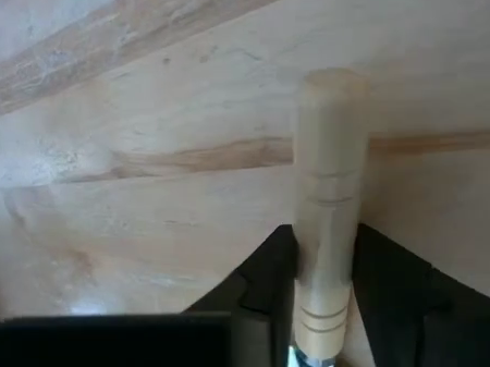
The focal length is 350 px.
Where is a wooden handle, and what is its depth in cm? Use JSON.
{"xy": [330, 126], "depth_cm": 8.0}
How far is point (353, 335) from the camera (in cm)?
12.5
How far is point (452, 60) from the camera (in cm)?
8.1
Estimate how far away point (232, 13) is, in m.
0.107
